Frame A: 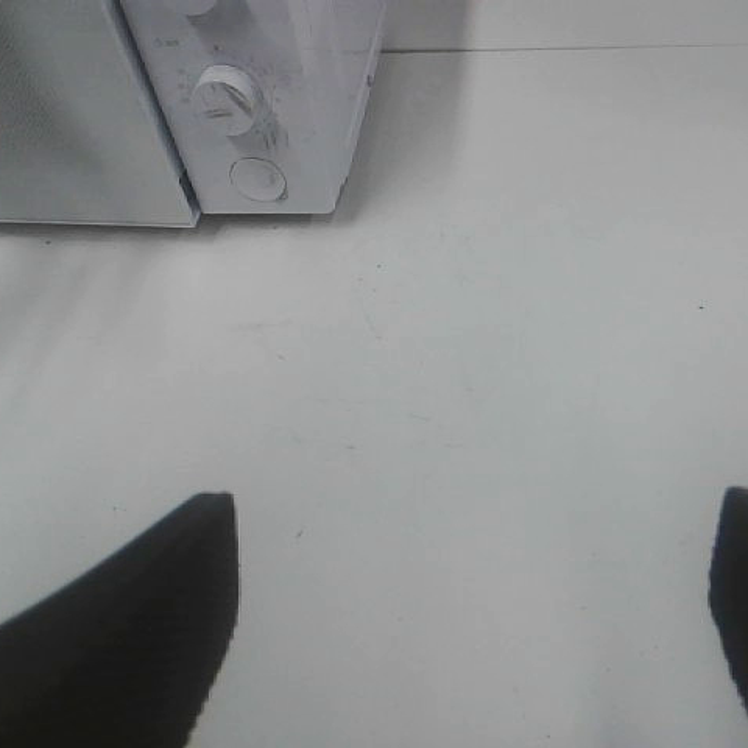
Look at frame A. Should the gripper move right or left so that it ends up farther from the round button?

Right.

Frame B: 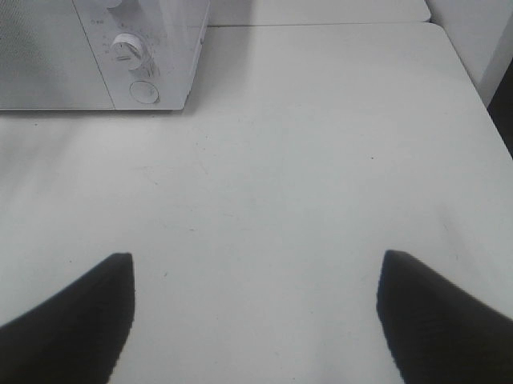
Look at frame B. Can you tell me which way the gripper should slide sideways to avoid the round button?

Right.

